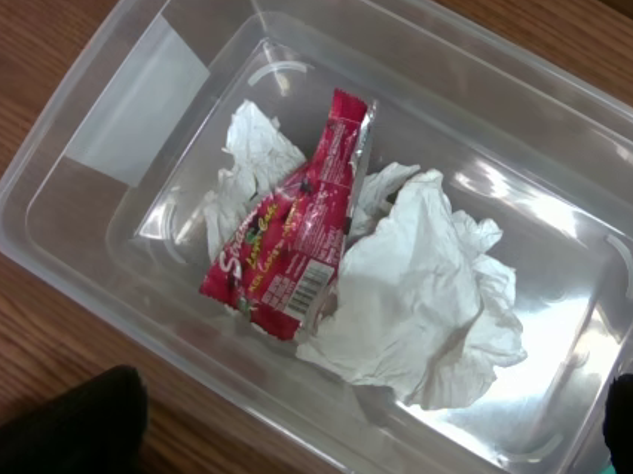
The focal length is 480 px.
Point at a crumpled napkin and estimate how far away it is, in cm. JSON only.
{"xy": [415, 296], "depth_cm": 26.6}
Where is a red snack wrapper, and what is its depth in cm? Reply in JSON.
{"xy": [290, 229], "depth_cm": 26.7}
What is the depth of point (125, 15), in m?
0.211
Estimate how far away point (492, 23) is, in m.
0.325
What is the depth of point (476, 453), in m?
0.278
